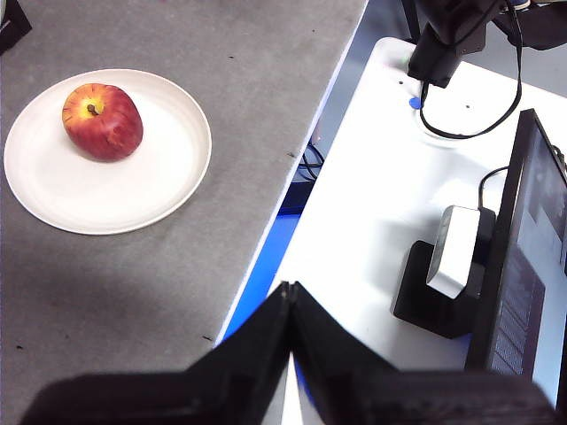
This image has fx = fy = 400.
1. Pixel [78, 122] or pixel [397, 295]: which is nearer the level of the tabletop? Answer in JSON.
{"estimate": "pixel [397, 295]"}
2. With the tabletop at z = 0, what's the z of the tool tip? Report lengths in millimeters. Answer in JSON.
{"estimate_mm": 285}
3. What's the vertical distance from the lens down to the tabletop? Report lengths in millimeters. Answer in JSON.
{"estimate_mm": 408}
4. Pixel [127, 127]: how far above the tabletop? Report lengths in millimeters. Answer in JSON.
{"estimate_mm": 41}
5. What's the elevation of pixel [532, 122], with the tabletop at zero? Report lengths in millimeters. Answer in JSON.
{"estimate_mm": 140}
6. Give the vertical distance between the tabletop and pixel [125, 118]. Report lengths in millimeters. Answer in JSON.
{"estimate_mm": 45}
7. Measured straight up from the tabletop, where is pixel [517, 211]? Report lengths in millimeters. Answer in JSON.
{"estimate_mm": 136}
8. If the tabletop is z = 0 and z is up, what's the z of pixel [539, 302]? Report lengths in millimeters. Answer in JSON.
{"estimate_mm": 101}
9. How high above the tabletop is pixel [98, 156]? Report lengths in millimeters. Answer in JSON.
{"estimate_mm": 21}
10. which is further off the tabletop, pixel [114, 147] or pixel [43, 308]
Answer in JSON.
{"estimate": "pixel [114, 147]"}
